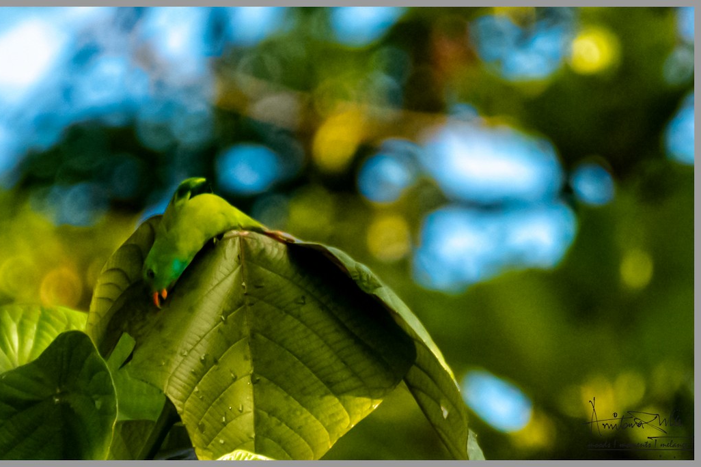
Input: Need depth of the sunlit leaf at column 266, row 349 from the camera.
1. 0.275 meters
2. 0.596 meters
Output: 2
